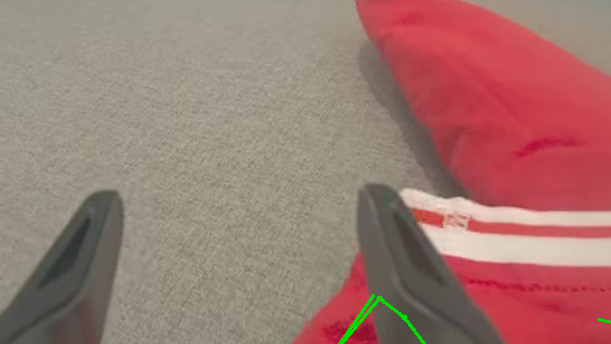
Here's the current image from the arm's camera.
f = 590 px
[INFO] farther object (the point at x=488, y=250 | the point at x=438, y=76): The point at x=438, y=76.
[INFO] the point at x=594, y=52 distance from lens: 0.282 m.
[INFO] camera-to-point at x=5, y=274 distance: 0.192 m.
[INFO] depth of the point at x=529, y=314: 0.124 m.
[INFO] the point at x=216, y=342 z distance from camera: 0.168 m.
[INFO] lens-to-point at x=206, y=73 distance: 0.284 m.
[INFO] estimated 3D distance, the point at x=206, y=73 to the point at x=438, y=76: 0.127 m.
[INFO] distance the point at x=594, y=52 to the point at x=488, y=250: 0.184 m.
